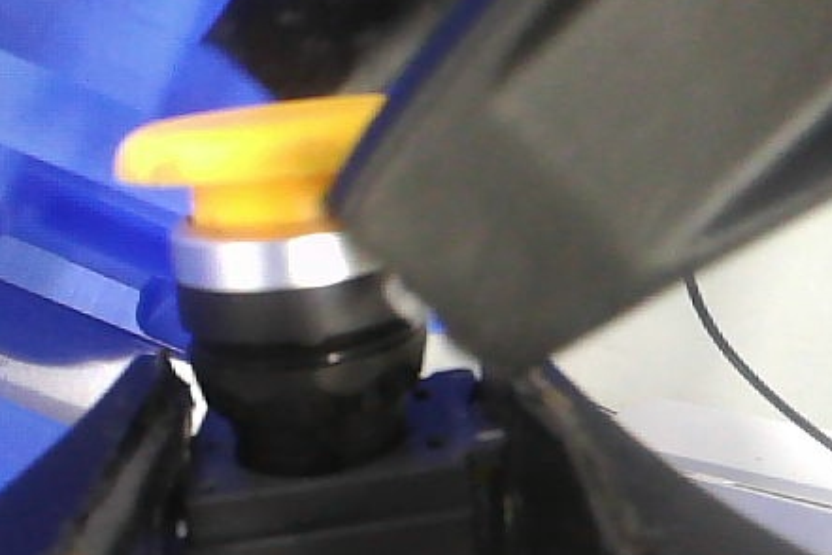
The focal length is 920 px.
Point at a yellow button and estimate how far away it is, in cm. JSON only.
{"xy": [261, 165], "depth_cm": 8.5}
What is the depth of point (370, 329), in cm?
9.2
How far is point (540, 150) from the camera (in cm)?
6.7
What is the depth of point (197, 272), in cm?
9.1
